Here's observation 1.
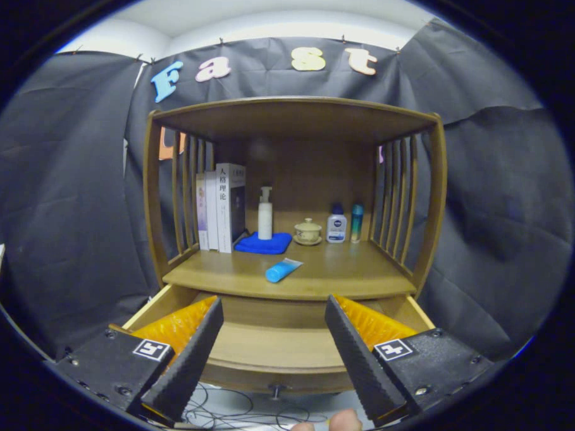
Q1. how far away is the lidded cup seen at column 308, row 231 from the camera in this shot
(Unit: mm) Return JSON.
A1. {"result_mm": 583}

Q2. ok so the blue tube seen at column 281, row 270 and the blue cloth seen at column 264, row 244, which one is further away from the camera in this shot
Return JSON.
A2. {"result": "blue cloth"}

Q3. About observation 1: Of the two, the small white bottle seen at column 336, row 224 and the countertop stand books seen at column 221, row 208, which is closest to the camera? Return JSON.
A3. {"result": "countertop stand books"}

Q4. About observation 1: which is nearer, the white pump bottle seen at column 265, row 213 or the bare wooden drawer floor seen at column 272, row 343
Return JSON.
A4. {"result": "bare wooden drawer floor"}

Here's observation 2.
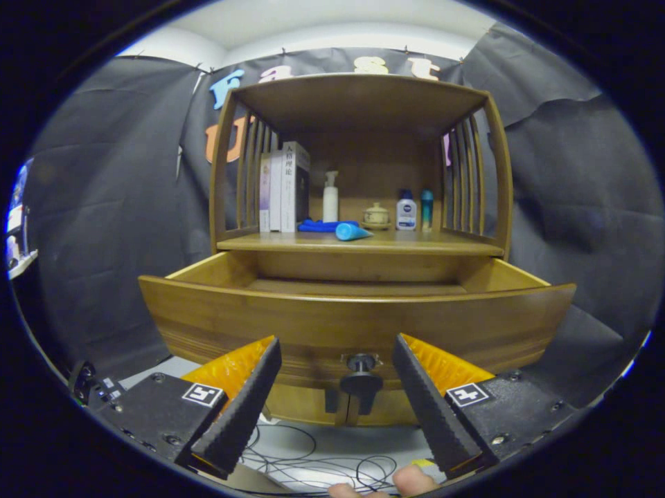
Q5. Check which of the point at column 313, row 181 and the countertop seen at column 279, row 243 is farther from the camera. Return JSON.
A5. {"result": "point at column 313, row 181"}

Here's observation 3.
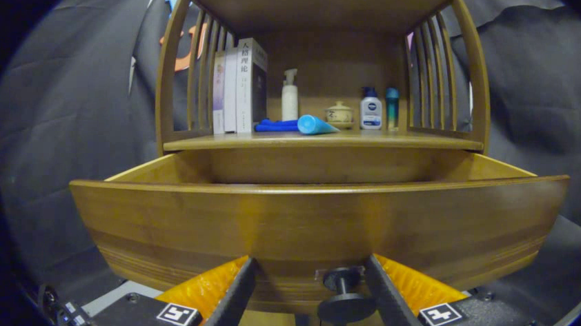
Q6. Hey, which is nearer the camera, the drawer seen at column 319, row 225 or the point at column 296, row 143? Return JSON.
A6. {"result": "drawer seen at column 319, row 225"}

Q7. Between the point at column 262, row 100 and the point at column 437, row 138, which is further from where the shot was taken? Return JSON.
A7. {"result": "point at column 262, row 100"}

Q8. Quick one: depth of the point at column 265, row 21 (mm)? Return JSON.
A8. {"result_mm": 496}

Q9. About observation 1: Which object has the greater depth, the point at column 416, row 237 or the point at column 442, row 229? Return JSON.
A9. {"result": "point at column 416, row 237"}

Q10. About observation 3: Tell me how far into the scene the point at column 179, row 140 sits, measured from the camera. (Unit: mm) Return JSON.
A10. {"result_mm": 360}

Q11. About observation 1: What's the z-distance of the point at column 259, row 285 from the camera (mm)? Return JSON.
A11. {"result_mm": 358}

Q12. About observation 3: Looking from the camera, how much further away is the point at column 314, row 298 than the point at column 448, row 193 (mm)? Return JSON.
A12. {"result_mm": 32}

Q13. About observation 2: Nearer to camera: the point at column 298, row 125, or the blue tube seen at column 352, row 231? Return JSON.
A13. {"result": "blue tube seen at column 352, row 231"}

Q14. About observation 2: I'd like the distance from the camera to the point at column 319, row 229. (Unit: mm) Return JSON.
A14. {"result_mm": 543}

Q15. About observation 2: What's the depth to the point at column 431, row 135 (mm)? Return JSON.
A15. {"result_mm": 582}

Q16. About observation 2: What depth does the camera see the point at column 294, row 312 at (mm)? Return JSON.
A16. {"result_mm": 166}

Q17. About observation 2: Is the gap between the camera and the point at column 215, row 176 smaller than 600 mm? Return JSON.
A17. {"result": true}

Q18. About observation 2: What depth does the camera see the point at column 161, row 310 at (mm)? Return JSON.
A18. {"result_mm": 190}

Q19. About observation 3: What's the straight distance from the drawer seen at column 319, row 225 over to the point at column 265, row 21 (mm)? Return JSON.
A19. {"result_mm": 629}

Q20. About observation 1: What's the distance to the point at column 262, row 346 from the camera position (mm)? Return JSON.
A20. {"result_mm": 311}

